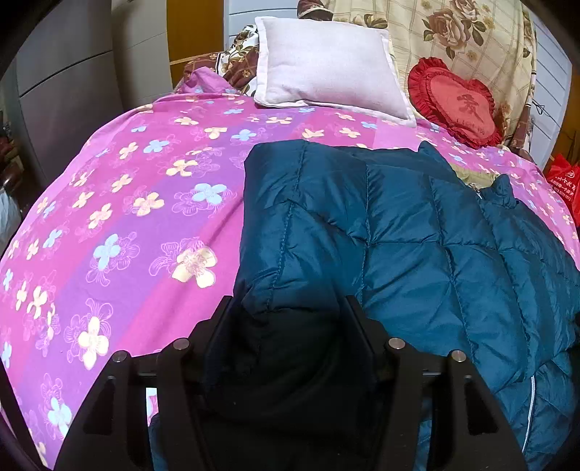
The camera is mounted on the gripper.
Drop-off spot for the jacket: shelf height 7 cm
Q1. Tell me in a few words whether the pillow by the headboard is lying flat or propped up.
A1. Propped up

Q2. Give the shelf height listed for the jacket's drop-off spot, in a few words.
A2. 7 cm

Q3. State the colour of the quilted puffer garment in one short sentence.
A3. The quilted puffer garment is dark teal blue.

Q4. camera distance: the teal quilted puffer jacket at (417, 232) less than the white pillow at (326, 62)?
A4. Yep

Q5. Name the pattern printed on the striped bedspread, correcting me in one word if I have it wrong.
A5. Floral

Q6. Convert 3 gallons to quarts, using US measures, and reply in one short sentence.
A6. Three US gallons is 12 quarts.

